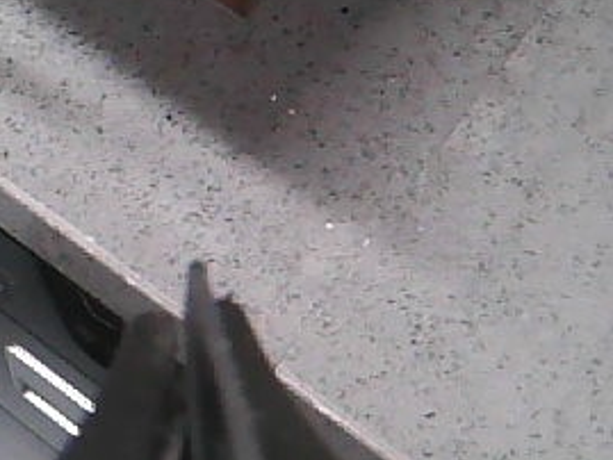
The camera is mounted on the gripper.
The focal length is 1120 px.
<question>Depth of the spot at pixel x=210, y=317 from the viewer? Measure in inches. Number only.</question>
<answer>4.3</answer>
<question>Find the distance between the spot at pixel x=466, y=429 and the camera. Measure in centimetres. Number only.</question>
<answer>36.9</answer>
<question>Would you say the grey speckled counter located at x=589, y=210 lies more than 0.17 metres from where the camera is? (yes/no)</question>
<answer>Yes</answer>
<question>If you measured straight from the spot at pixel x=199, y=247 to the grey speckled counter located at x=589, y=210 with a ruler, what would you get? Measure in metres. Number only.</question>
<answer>0.137</answer>
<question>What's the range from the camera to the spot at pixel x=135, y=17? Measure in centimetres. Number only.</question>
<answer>42.3</answer>
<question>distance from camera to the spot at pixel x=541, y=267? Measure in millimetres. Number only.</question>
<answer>397</answer>
